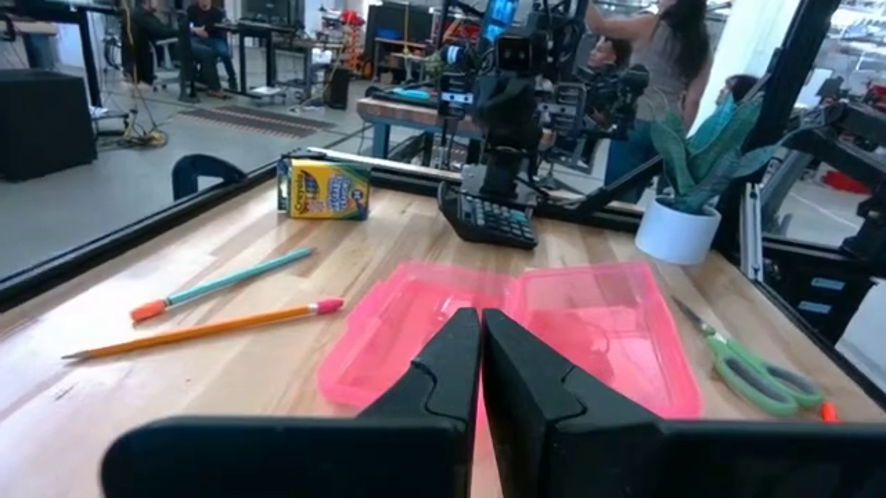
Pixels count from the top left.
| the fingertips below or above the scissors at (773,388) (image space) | above |
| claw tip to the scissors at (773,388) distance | 39 centimetres |
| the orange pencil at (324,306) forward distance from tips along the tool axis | 26 centimetres |
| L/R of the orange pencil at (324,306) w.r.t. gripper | left |
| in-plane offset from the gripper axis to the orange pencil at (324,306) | 12 centimetres to the left and 12 centimetres down |
